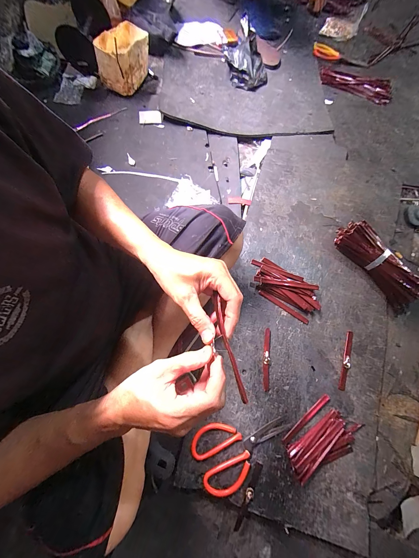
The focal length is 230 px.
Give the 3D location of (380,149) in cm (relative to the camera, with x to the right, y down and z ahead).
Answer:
(57.5, -43.7, 77.8)

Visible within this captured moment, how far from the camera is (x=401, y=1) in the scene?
1031mm

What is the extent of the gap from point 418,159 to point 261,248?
0.64 metres

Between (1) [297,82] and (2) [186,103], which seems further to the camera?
(1) [297,82]

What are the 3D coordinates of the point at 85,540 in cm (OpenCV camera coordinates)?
(-15.8, 33.5, 29.5)

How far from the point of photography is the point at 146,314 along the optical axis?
524 millimetres

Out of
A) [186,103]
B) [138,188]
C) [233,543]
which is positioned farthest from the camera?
[186,103]

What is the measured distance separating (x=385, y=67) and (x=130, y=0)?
3.206ft

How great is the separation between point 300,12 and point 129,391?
4.951 feet

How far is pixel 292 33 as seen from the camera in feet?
3.10

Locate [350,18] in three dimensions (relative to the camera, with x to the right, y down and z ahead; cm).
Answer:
(60.7, -112.4, 99.4)

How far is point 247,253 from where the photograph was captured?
2.111ft

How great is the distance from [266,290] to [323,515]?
474 mm

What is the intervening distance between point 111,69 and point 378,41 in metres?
1.06

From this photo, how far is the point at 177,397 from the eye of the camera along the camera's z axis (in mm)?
238

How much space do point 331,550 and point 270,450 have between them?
22.1cm

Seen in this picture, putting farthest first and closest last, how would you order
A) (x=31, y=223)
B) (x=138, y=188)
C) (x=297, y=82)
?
(x=297, y=82) → (x=138, y=188) → (x=31, y=223)

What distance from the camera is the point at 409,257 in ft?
2.26

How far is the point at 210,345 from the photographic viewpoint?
0.27 m

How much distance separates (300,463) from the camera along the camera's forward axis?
18.78 inches

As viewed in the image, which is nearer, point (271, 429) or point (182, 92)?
point (271, 429)

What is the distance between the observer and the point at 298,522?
0.46 m

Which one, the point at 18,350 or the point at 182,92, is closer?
the point at 18,350
